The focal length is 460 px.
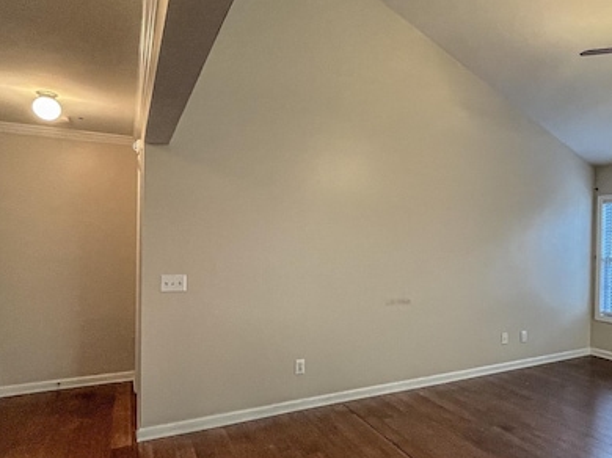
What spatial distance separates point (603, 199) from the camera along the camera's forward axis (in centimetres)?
521

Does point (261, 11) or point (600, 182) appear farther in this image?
point (600, 182)

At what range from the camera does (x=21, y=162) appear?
476 centimetres

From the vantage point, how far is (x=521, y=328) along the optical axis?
478cm

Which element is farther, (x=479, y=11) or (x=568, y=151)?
(x=568, y=151)

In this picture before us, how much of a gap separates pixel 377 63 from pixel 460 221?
1.71 m

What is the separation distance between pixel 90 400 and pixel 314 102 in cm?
335

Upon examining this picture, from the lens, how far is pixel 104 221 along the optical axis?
196 inches

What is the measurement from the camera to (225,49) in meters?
3.70

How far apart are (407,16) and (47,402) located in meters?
4.76

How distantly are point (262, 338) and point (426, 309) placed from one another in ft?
5.36

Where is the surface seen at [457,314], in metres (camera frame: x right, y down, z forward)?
(1.57, 0.89, 4.47)

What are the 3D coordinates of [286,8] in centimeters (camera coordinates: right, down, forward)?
(-12, -173, 390)

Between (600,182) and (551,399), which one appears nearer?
(551,399)

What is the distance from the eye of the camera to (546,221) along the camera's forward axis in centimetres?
497

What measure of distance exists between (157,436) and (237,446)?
0.63 m

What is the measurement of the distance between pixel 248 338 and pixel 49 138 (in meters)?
2.80

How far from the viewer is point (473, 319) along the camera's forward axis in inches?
179

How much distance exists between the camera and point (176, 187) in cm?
356

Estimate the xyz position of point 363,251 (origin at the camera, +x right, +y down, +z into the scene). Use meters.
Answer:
(0.53, 0.21, 4.08)

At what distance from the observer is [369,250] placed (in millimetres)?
4101
